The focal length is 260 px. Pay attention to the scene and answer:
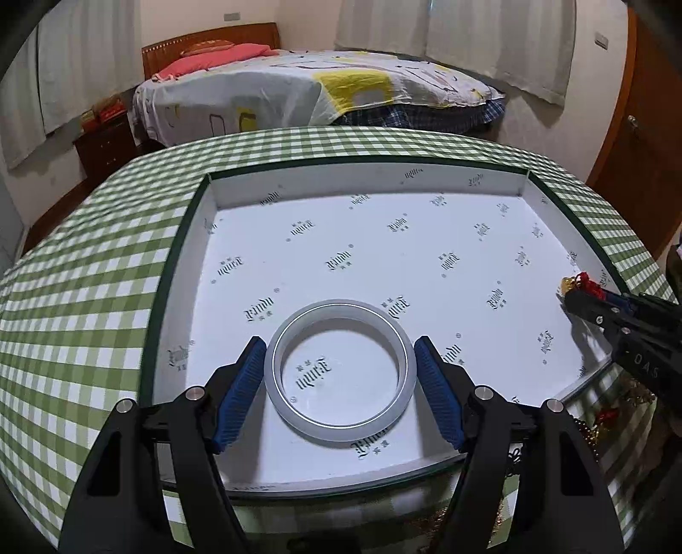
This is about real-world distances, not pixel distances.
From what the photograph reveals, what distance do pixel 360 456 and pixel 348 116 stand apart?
0.51 m

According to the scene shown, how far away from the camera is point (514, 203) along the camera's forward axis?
0.761 feet

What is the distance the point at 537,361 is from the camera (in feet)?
0.40

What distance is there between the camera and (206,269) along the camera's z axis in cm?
16.1

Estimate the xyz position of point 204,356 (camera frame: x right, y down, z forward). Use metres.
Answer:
(-0.072, 0.044, 0.122)

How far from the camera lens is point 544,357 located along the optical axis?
0.402 ft

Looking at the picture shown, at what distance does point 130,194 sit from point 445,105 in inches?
34.96

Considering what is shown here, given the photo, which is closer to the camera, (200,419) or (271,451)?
(200,419)

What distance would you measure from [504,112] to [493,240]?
1.62 m

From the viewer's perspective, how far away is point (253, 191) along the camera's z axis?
201 mm

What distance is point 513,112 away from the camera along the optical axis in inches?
43.44

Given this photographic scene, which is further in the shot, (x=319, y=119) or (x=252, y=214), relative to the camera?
(x=319, y=119)

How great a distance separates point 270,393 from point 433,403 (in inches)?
2.75

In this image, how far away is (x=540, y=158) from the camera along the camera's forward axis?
424 mm

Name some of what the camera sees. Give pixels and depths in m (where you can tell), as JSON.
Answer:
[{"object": "bed", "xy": [307, 85], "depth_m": 0.373}, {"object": "pale white bangle", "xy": [341, 426]}, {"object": "nightstand", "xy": [107, 145]}, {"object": "shallow white-lined box", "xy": [188, 239], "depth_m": 0.146}, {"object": "wooden door", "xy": [640, 128]}]

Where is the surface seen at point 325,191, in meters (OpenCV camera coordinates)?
(-0.013, -0.070, 0.213)

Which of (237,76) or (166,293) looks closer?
(166,293)

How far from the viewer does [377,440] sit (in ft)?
0.33
